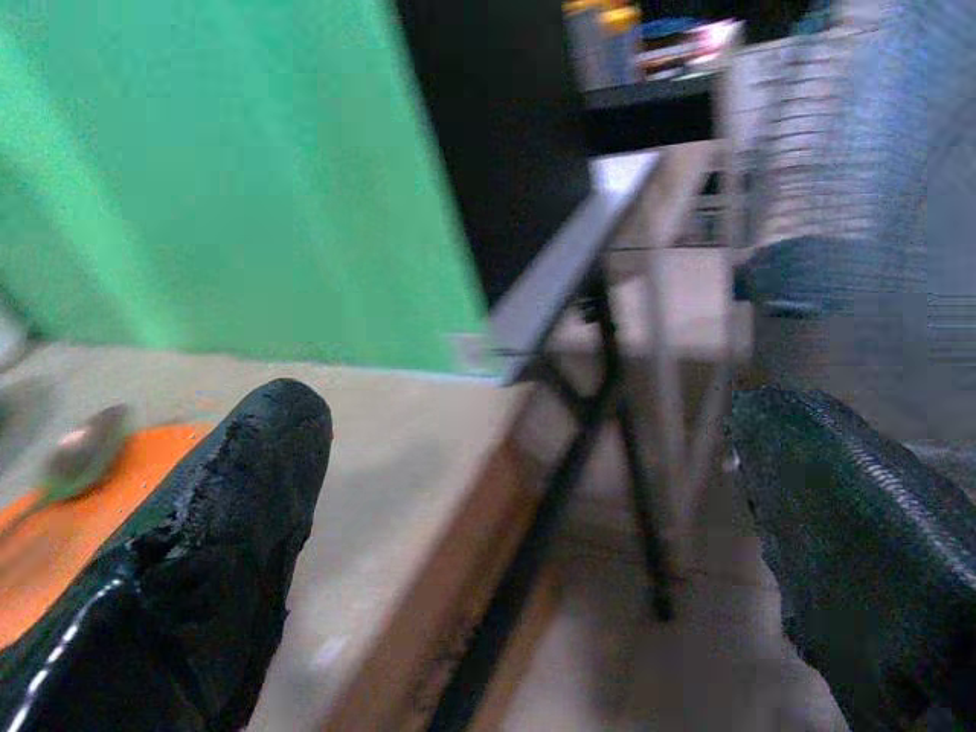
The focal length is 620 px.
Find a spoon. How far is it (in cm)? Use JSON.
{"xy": [77, 452], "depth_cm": 35.1}
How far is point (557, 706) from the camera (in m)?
0.827
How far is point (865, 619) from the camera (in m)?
0.068
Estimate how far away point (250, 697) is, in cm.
7.2
